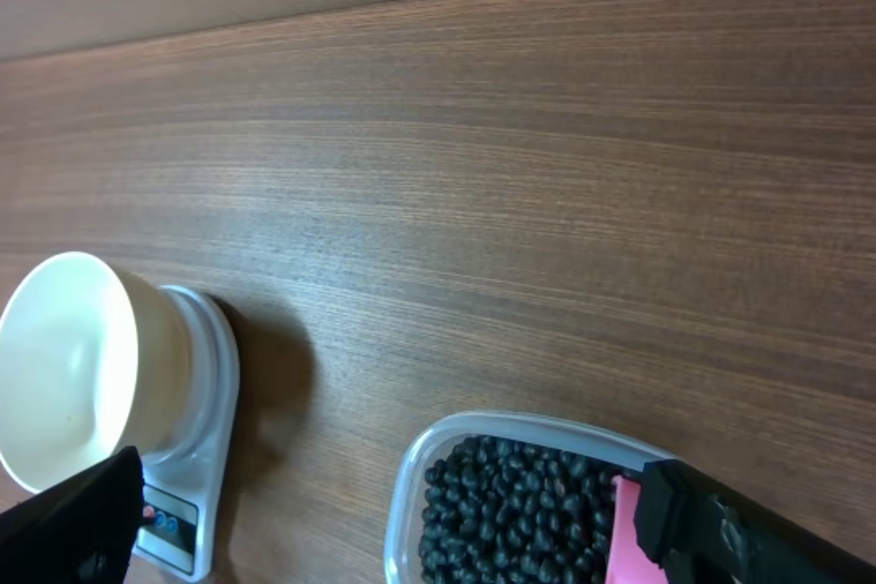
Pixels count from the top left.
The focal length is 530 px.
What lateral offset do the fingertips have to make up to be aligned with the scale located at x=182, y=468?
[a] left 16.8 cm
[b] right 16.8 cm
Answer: a
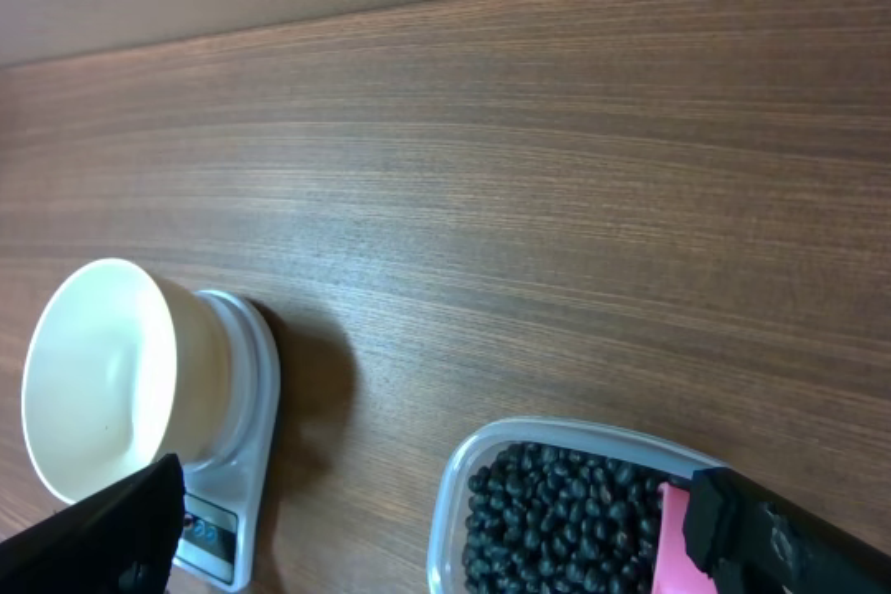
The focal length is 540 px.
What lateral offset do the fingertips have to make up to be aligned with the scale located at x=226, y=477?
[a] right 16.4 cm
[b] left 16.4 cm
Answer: b
